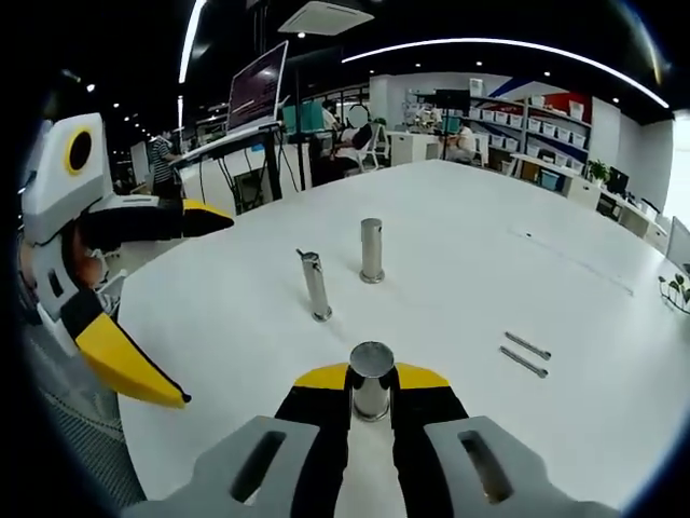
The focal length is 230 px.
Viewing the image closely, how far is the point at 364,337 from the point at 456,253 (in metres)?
0.173

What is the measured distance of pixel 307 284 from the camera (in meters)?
0.176

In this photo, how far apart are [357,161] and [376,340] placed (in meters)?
2.371

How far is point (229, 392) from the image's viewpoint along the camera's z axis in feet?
0.432

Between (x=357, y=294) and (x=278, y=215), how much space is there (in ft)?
0.866

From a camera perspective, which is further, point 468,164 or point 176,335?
point 468,164

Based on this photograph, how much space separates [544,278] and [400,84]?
628.4 cm

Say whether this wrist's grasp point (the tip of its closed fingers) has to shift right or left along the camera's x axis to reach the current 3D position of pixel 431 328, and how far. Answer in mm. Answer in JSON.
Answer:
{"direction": "right", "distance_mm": 58}

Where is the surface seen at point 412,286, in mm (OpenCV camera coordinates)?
(55, 23, 229)

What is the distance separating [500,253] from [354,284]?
210 mm

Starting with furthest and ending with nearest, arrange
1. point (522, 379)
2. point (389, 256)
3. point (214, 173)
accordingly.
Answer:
1. point (214, 173)
2. point (389, 256)
3. point (522, 379)

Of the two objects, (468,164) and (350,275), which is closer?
(350,275)

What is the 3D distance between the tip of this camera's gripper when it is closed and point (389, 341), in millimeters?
54

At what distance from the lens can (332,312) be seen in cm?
20.3

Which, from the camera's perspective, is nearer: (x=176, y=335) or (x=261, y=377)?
(x=261, y=377)

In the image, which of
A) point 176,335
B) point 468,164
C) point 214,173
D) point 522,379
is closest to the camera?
point 522,379

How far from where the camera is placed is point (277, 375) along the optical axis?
149 millimetres

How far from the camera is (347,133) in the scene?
2224 millimetres

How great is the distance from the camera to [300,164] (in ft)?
5.467

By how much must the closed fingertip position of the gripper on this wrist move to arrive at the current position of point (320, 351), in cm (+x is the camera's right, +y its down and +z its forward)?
(-3.4, 0.7, 4.3)

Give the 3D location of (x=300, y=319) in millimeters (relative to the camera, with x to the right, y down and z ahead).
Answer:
(-53, 51, 196)

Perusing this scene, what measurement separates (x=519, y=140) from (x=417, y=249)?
5048mm

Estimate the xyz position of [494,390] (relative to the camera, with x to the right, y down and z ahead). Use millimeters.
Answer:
(99, 93, 127)

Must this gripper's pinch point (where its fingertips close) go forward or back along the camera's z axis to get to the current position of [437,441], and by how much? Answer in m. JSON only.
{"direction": "back", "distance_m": 0.079}

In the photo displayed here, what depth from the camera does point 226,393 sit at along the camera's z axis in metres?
0.131

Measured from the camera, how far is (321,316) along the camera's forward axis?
0.195 metres

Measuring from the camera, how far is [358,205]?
42.3cm
